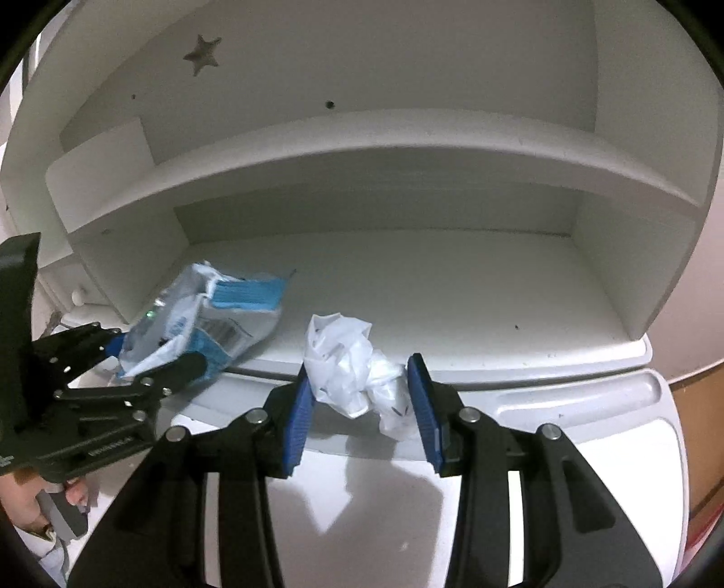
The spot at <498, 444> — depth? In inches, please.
2.4 inches from the camera.
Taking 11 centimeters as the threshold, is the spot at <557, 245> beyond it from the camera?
yes
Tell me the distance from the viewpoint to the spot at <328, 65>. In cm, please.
The spot at <328, 65> sits about 18.2 centimeters away.
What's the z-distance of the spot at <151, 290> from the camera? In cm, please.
About 27.2 centimeters.
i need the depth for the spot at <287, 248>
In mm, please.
284 millimeters from the camera.
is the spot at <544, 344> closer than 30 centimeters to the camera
yes
